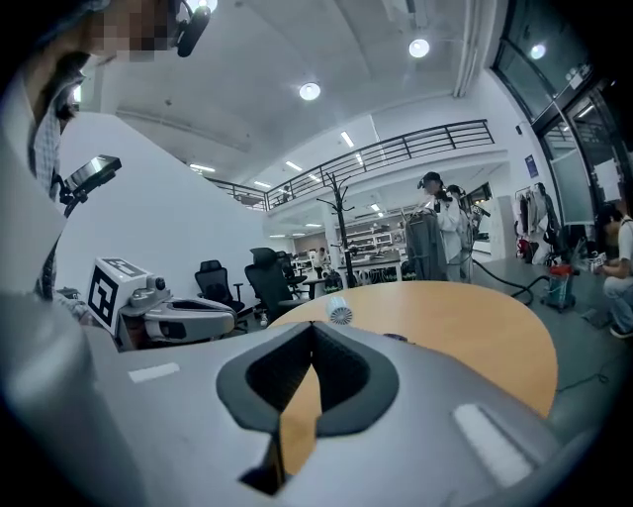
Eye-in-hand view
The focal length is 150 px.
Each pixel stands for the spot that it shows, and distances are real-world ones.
Euclidean pixel [210, 147]–pixel [442, 171] ... 22.2 feet
line length pixel [360, 185] to pixel [303, 318] ... 12.0 feet
far object pixel [303, 318] vs pixel [410, 152] ... pixel [410, 152]
pixel [210, 147] depth from viewpoint ... 12.7 feet
sensor-to-pixel [241, 228] distance ... 9.2 feet
distance between pixel [241, 228] and pixel [410, 152] ... 13.8 feet
